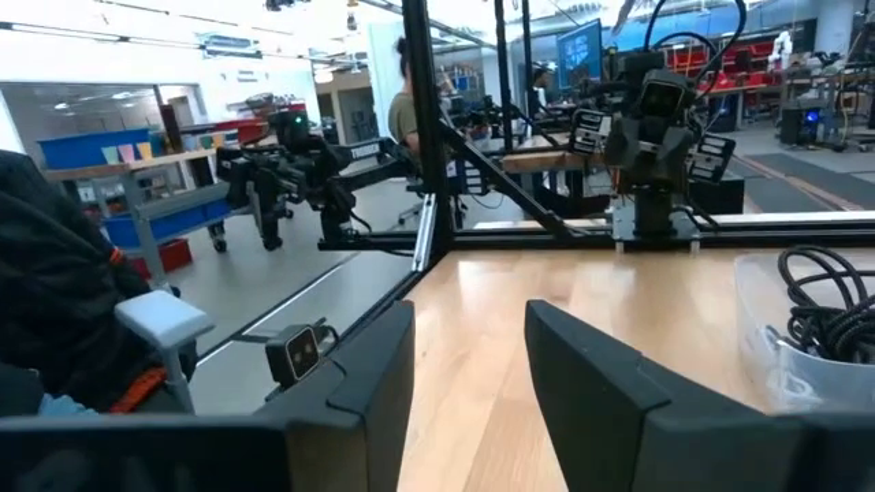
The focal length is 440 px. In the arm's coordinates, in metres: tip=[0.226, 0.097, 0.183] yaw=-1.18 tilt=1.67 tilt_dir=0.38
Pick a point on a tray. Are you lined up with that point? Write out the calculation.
Tray: pixel (796, 376)
Going straight down, the gripper lands: below the picture
Gap right in the picture ≈ 0.211 m
Gap up in the picture ≈ 0.157 m
Picture right, in the arm's axes = (cos(yaw), sin(yaw)) = (cos(-1.18), sin(-1.18)) = (0.381, -0.925)
Picture up, in the arm's axes = (-sin(yaw), cos(yaw)) = (0.925, 0.381)
Move = gap right × picture right + gap up × picture up = 0.211 × (0.381, -0.925) + 0.157 × (0.925, 0.381) = (0.226, -0.135) m
Goal = tip + move = (0.226, 0.097) + (0.226, -0.135) = (0.452, -0.038) m
Length of the move = √(0.226² + (-0.135)²) = 0.263 m
Lined up (within 0.02 m)? 0.263 ≥ 0.02, so no
